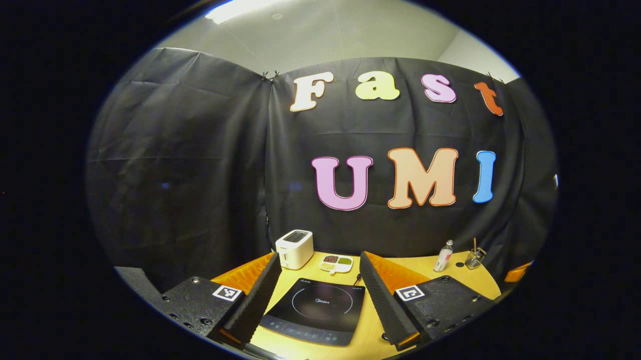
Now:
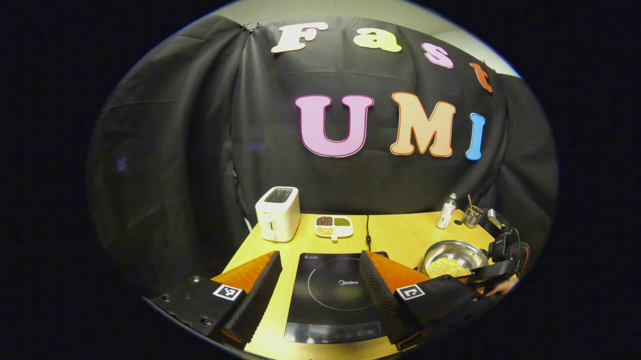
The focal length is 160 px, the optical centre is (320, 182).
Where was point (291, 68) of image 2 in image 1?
[306, 129]
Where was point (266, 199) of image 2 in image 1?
[285, 238]
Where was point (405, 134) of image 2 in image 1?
[402, 189]
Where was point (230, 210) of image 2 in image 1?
[261, 242]
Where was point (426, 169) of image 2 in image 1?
[427, 218]
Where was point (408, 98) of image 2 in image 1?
[404, 153]
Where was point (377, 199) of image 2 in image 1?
[380, 245]
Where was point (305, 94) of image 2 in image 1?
[319, 156]
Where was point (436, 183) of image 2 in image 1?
[440, 229]
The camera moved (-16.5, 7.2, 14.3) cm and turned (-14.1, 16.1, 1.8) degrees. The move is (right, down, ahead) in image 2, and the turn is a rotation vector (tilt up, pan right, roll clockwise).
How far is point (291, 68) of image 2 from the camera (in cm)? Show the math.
Match in image 1: (306, 129)
Lens distortion: too large to triangulate
Depth ≈ 51.5 cm
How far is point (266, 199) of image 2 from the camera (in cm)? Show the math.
Match in image 1: (285, 238)
Lens distortion: too large to triangulate
Depth ≈ 54.9 cm
